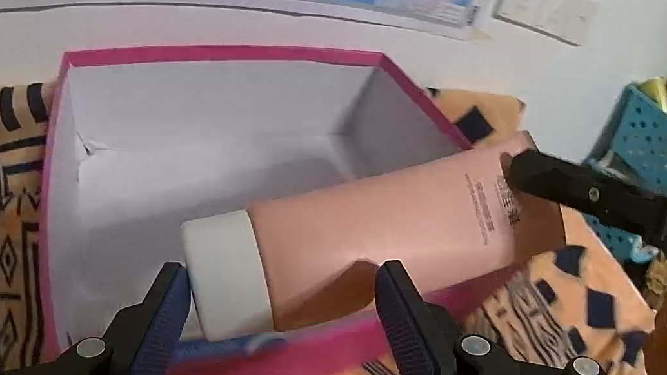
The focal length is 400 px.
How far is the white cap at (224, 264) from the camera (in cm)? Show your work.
Real size ≈ 3.9 cm
Opposite edges: (215, 215), (239, 336)
Size in pixels = √((239 - 215)² + (336 - 215)²) = 123 px
Depth = focal length · real size / size in pixels = 400 · 3.9 / 123 = 12.7 cm
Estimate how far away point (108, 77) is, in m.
0.289
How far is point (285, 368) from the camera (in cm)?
17.2
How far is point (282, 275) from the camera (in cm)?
11.9
